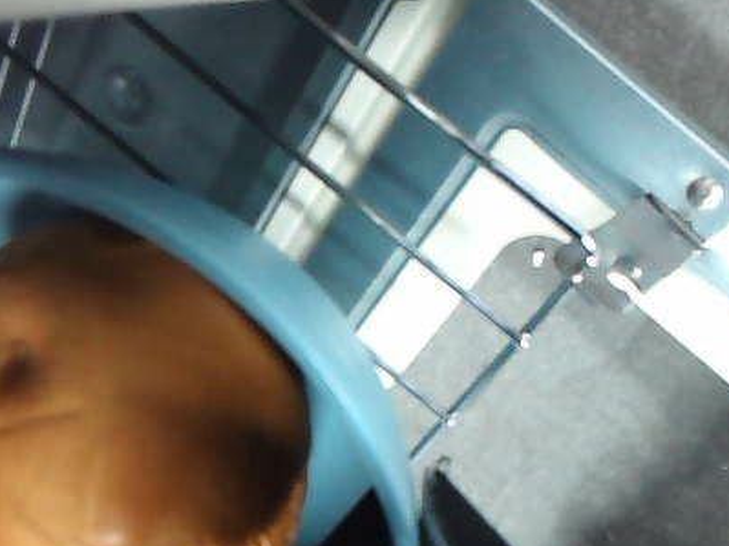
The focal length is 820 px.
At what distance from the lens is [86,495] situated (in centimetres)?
10.6

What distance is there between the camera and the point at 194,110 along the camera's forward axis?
0.229m

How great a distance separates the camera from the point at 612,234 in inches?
6.46

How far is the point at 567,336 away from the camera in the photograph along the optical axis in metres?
0.225

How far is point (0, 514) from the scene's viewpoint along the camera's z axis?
10.7 cm

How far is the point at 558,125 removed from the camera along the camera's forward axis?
16.8cm

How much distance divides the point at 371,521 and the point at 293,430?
0.024 metres

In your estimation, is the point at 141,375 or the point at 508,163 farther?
the point at 508,163

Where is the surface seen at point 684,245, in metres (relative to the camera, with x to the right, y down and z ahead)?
(0.063, -0.005, 0.159)

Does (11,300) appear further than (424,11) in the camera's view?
No

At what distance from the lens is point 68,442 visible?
109 mm

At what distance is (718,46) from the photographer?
0.608 ft

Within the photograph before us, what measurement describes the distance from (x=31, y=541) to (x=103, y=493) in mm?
10

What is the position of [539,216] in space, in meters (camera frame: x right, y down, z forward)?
(0.040, -0.013, 0.187)

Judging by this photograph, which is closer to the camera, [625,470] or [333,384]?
[333,384]

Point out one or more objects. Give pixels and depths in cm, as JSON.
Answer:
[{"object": "orange-brown rounded potato", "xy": [97, 448], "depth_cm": 10.9}]

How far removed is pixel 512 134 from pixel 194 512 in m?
0.102
